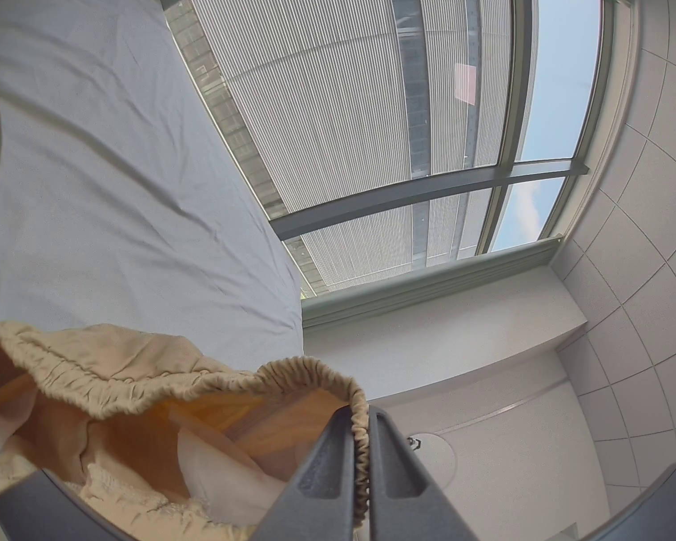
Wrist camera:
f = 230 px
In this image, is pixel (462, 397) over 0.9 m away from the camera?
yes
Can you see whether pixel (350, 211) or pixel (239, 145) is farther from the camera?
pixel (350, 211)
Which is at less depth: pixel (433, 87) or pixel (436, 443)?
pixel (433, 87)
Looking at this photo, what's the depth of pixel (459, 296) in m? Roughly is fine. Just the number.
2.0
